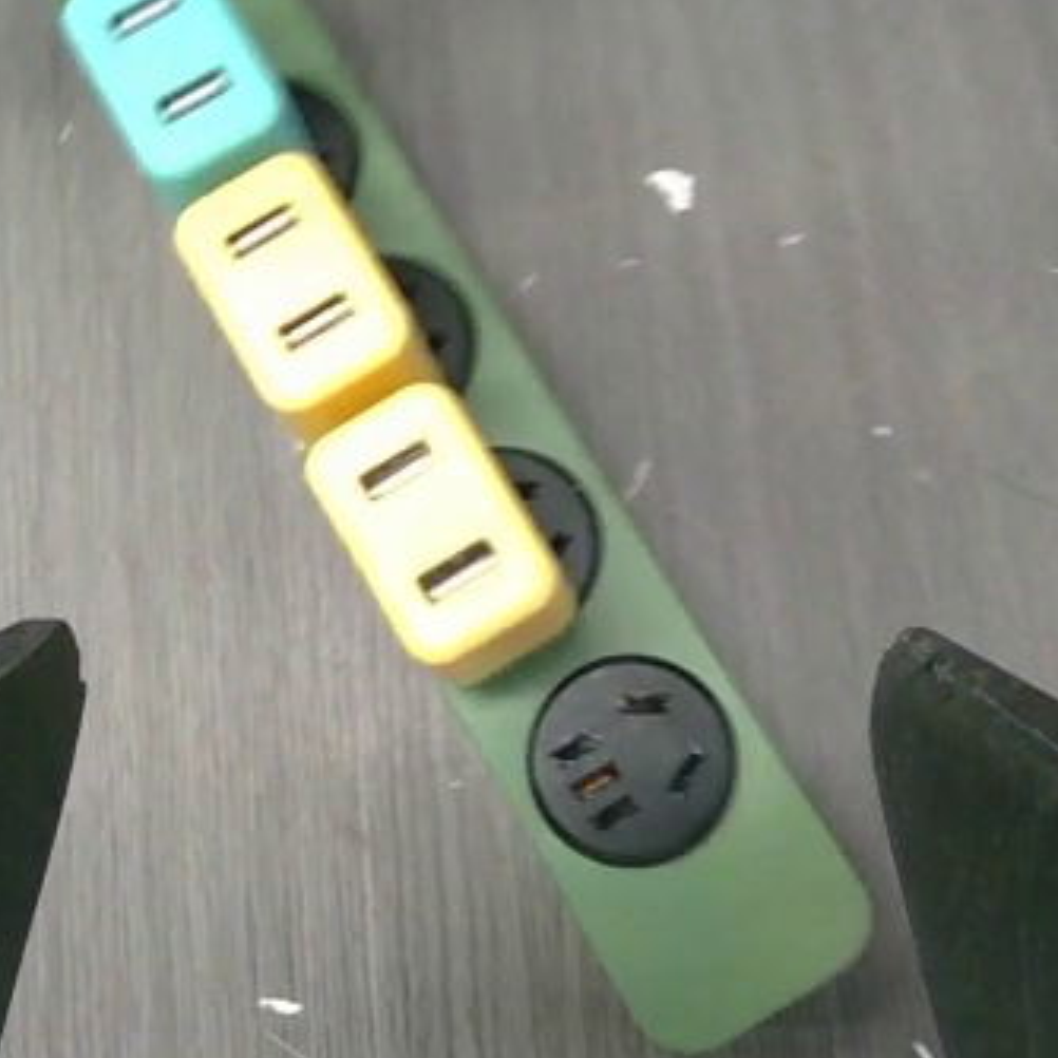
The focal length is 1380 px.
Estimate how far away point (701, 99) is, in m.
0.30
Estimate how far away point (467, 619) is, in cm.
20.1
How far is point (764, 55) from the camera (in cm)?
29.7
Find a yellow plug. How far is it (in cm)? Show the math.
Pixel: (410, 483)
Edge pixels: (367, 579), (515, 492)
Size in the image = sqrt((515 - 367)^2 + (579 - 492)^2) = 172 px
True size ≈ 2.5 cm
Depth = focal length * true size / size in the image = 1380 * 2.5 / 172 = 20.1 cm
